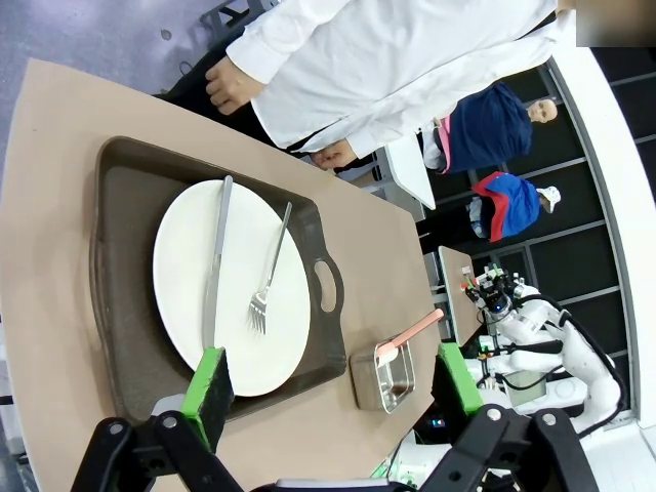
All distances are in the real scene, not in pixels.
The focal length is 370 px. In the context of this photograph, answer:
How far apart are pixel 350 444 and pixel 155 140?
0.54 meters

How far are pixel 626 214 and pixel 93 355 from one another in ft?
15.45

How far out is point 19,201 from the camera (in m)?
0.23

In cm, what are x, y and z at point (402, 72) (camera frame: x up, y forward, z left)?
(33.8, 63.8, -14.2)

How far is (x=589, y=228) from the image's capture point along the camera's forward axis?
370.0cm

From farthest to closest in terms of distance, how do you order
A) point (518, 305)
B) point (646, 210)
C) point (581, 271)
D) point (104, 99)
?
point (581, 271) > point (646, 210) > point (518, 305) > point (104, 99)

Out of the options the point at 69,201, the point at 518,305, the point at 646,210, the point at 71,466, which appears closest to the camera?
the point at 71,466

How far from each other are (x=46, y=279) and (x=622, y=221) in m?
4.71

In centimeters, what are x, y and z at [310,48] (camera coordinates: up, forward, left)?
(36.4, 60.1, 3.1)

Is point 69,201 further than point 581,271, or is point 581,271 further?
point 581,271

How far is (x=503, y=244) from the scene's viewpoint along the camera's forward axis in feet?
14.23

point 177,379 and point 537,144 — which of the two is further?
point 537,144

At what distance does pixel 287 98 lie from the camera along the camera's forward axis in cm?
68.7

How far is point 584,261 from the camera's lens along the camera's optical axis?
3759 millimetres

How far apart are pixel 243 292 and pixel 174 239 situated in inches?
4.47

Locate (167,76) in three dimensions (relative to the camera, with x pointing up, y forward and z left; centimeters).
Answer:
(78.6, 144.0, 71.6)

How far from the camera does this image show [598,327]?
11.972ft

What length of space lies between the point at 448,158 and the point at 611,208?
2.76m

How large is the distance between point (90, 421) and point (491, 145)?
2.32 meters

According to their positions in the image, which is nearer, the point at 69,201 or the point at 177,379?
the point at 69,201

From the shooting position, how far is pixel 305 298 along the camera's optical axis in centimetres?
52.7

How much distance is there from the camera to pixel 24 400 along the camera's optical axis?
199mm

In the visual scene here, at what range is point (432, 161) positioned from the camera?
2.21 metres
